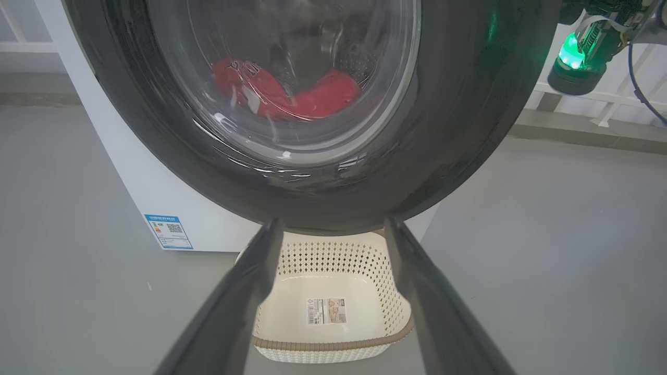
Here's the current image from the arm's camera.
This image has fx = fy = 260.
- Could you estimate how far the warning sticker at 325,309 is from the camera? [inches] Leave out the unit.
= 19.8
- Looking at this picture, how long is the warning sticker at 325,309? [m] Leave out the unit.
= 0.075
